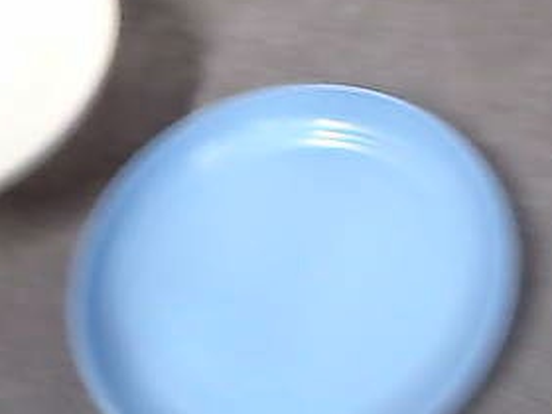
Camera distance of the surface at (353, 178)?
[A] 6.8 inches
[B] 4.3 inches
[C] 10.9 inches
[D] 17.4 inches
[D]
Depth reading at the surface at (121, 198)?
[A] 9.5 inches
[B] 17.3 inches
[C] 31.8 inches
[B]
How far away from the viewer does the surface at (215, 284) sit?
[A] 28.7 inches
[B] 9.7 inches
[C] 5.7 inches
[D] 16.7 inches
[D]
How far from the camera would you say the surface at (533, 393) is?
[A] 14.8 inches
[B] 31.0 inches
[A]
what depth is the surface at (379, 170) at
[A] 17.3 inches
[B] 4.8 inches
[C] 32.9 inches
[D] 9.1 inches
[A]
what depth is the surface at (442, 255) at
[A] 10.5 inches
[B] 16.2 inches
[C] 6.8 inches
[B]
